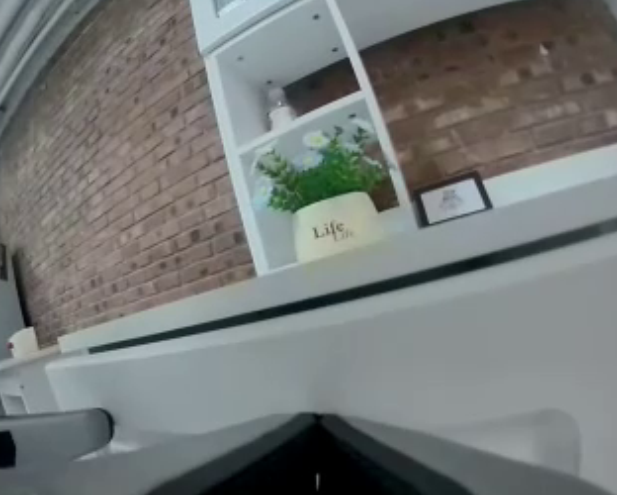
Is point (214, 22) further back in the scene than point (327, 208)? (Y/N)
Answer:
Y
how far away is point (566, 179) from point (80, 121)
Answer:
192.4 centimetres
What distance separates point (80, 121) from the camera?
Answer:
125.9 centimetres
From the camera, how far is point (517, 167)?
Answer:
64.0 centimetres
Need depth of point (566, 179) from the camera.
Answer:
52.0 centimetres
Using depth, how far is point (327, 208) from point (159, 389)?
Answer:
28.4 centimetres
Compute the norm of the vector from point (351, 214) to point (517, 167).
Answer:
56.2 centimetres
Compare the depth of point (351, 214) and point (159, 389); which is closer to the camera?
Answer:
Point (159, 389)
